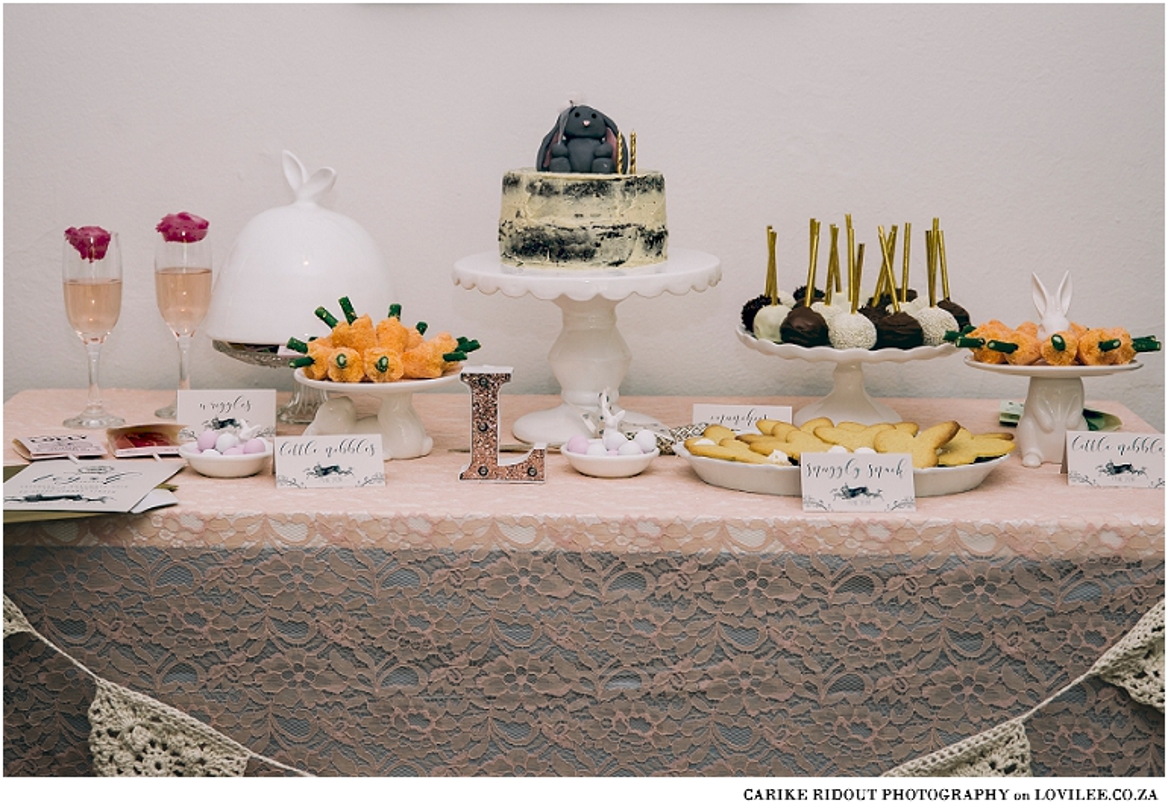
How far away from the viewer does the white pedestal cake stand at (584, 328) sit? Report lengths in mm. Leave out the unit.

2090

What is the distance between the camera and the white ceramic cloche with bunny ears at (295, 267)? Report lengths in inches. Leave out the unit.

83.2

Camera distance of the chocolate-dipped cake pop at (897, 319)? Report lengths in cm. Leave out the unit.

202.7

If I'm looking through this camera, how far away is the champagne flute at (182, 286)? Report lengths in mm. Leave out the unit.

2150

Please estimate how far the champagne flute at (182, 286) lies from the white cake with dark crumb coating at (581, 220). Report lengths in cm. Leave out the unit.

49.2

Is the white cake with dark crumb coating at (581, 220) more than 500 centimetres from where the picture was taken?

No.

